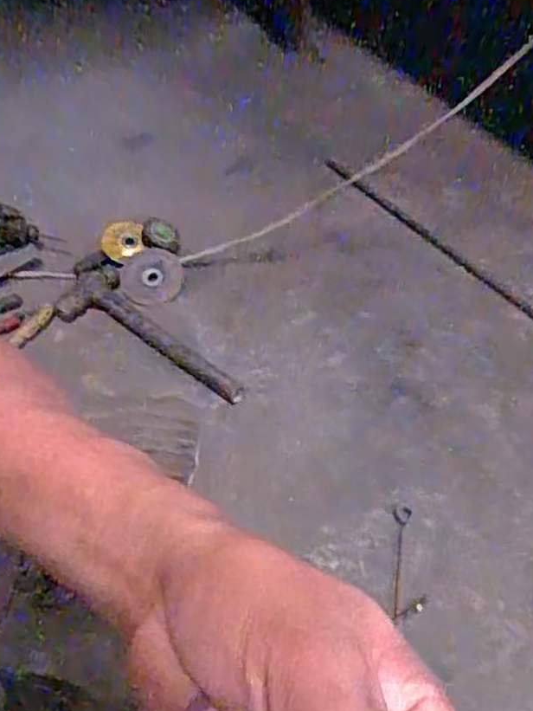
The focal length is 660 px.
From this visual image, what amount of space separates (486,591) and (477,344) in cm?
36.2

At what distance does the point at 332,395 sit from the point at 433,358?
0.501 ft

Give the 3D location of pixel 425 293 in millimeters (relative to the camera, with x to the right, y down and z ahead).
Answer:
(240, -87, 1009)

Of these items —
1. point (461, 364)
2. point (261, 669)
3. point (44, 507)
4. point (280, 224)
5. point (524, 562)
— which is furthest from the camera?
point (280, 224)

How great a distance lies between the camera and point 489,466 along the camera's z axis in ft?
2.716

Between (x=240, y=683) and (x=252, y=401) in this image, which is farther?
(x=252, y=401)

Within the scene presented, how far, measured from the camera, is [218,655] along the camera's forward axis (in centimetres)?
18.1

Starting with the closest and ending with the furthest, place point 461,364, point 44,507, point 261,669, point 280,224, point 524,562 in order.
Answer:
point 261,669 < point 44,507 < point 524,562 < point 461,364 < point 280,224

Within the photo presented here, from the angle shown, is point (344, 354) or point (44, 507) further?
point (344, 354)

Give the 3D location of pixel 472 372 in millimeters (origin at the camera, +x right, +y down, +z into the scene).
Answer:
(288, 27, 913)

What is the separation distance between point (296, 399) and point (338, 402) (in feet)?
0.195

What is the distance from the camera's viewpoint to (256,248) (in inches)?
41.31

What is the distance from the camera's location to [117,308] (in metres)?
1.005

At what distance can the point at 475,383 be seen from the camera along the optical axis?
2.965ft

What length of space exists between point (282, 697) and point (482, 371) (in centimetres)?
80.4

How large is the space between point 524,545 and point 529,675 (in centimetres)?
15.7

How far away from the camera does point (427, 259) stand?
1061 mm

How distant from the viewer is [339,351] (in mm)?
962

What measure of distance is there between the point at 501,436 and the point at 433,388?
0.374 ft

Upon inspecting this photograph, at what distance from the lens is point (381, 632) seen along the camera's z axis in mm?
189

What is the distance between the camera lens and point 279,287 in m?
1.039

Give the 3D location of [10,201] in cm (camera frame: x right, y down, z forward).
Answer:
(-39.7, -23.0, 112.8)
